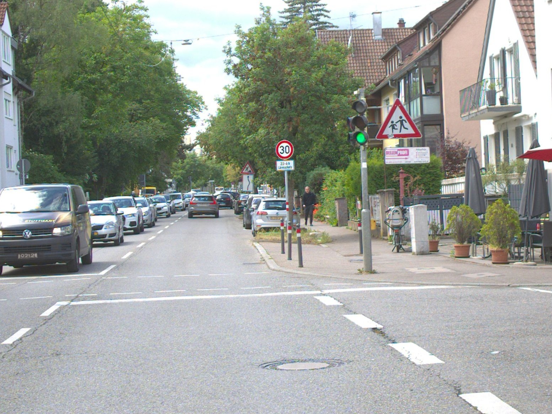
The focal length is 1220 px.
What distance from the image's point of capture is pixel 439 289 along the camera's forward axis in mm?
19602

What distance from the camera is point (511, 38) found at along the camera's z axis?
42365 millimetres

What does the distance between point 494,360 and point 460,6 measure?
4673cm

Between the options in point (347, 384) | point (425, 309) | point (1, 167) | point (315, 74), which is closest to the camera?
point (347, 384)

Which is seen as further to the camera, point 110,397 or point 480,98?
point 480,98

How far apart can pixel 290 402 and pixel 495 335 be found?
4.25 m

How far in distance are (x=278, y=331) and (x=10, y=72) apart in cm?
4743

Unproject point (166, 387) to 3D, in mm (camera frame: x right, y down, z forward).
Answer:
(-878, 1441, 9792)

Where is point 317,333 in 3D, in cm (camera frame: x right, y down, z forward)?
(46, 139, 1344)

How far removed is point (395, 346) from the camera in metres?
12.2

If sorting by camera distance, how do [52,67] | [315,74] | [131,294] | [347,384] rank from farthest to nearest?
[52,67] > [315,74] > [131,294] > [347,384]

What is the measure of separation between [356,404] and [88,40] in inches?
2483

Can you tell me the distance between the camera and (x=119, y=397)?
9476 mm

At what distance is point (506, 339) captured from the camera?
12.2 m

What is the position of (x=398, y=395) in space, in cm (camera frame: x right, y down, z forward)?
(92, 141, 916)

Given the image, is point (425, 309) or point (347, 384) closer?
point (347, 384)

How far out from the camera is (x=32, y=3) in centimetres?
7013

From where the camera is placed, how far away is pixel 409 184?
39545 millimetres

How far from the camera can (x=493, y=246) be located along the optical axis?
28820 mm

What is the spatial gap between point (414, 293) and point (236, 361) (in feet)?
26.1

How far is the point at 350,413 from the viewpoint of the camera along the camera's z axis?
8604 millimetres

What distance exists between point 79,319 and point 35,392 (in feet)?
20.8

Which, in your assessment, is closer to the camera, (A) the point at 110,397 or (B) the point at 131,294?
(A) the point at 110,397
